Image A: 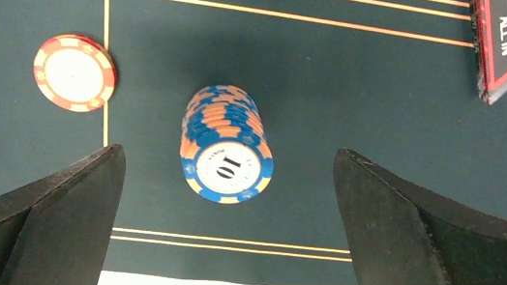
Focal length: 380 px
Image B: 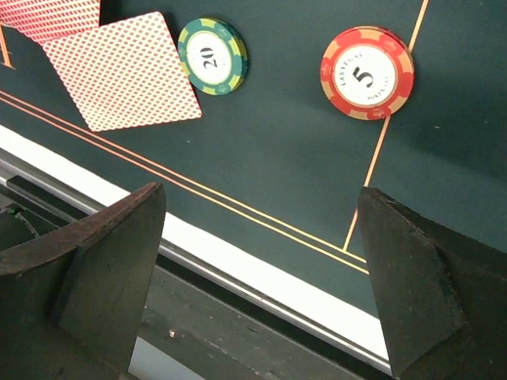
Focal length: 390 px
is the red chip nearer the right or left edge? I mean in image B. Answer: right
